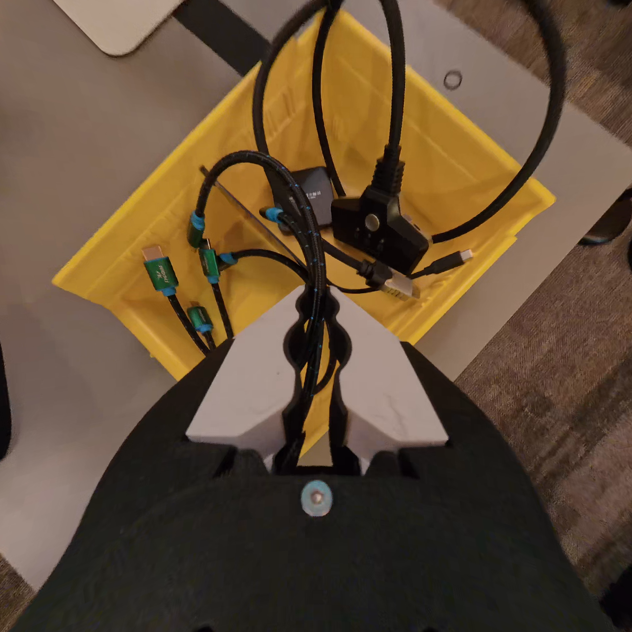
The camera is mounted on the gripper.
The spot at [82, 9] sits 302 mm from the camera.
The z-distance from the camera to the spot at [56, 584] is 43 mm.
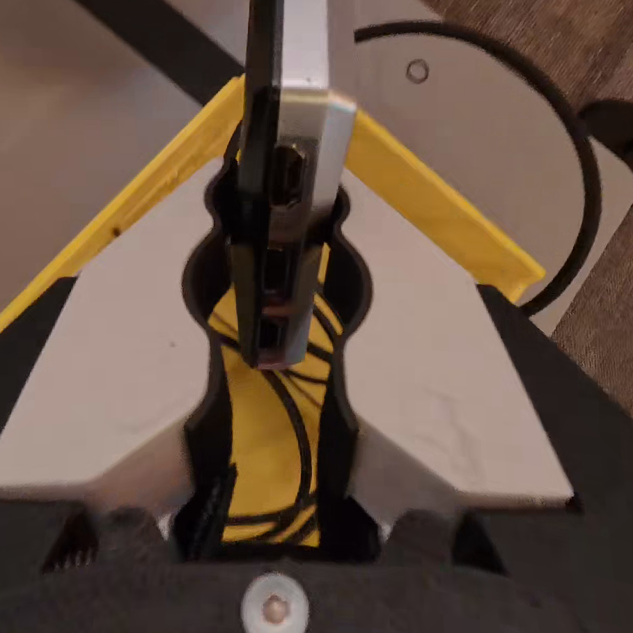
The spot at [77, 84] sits 376 mm from the camera.
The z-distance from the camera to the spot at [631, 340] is 1275 mm.
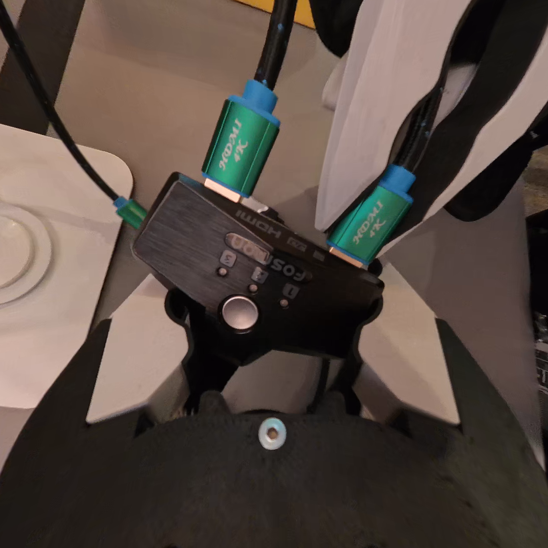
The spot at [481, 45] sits 78 mm from the camera.
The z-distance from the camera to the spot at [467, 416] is 56 mm.
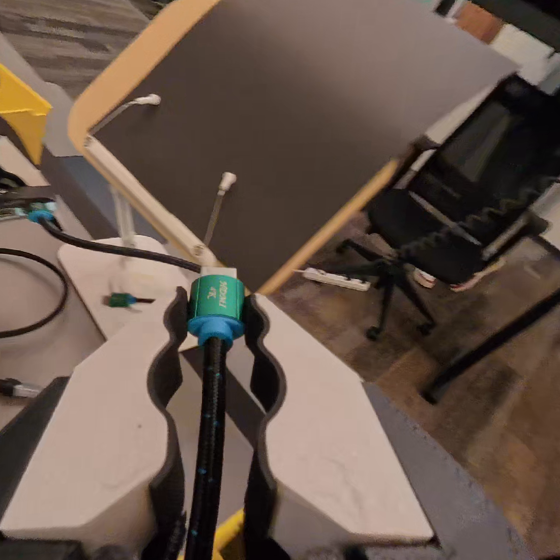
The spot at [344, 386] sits 94 mm from the camera.
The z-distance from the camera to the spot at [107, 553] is 51 mm.
